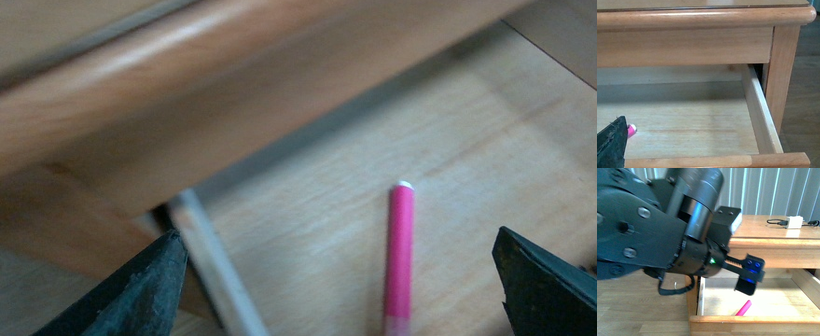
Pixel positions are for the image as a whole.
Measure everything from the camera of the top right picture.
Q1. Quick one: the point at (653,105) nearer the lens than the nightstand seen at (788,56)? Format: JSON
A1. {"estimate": false}

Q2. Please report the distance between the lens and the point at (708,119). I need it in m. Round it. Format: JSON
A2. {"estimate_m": 0.44}

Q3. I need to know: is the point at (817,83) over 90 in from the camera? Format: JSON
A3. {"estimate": false}

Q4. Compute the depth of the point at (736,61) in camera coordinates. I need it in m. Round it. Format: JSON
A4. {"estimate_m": 0.38}

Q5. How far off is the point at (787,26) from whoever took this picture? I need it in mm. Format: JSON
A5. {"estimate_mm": 351}

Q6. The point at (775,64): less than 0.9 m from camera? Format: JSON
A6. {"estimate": true}

